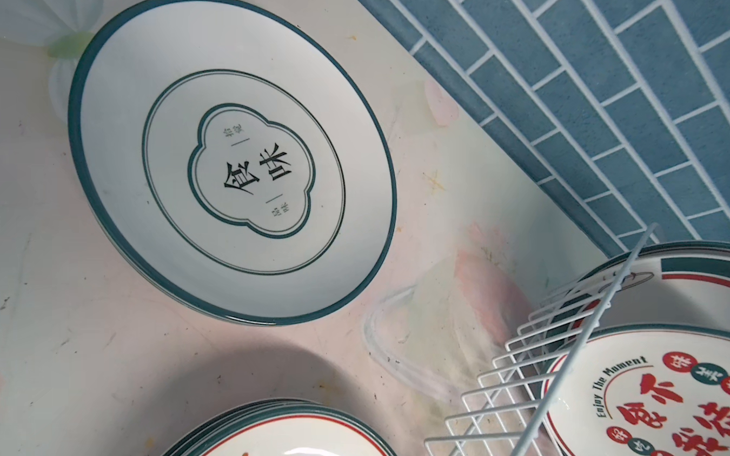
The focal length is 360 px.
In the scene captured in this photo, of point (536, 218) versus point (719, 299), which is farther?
point (536, 218)

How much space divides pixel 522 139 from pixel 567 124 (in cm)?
5.1

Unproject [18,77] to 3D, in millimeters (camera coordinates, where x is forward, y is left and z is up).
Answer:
(202, 190, 76)

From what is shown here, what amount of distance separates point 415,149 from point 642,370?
25.8 centimetres

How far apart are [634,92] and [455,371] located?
0.333 meters

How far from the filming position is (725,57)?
1.207ft

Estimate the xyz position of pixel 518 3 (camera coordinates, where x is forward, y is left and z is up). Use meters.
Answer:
(0.384, -0.146, 0.197)

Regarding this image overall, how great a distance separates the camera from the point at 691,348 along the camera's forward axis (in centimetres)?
25.8

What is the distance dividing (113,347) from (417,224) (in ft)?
0.822

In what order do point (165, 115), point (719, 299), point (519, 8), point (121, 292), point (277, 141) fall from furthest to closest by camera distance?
point (519, 8) → point (719, 299) → point (277, 141) → point (165, 115) → point (121, 292)

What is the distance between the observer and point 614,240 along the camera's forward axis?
57.7cm

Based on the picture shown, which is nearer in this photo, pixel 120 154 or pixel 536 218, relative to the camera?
pixel 120 154

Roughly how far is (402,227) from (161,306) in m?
0.203

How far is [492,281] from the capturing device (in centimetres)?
38.4

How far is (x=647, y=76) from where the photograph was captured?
398 mm

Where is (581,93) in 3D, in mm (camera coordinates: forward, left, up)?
(429, -236, 133)

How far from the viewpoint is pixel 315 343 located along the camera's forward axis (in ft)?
0.817

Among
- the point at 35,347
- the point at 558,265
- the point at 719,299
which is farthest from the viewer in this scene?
the point at 558,265

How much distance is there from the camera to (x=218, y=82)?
24.8 cm

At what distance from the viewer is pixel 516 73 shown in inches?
17.06

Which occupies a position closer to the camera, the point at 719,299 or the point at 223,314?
the point at 223,314

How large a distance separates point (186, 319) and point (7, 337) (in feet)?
0.260

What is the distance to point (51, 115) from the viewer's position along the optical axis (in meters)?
0.204
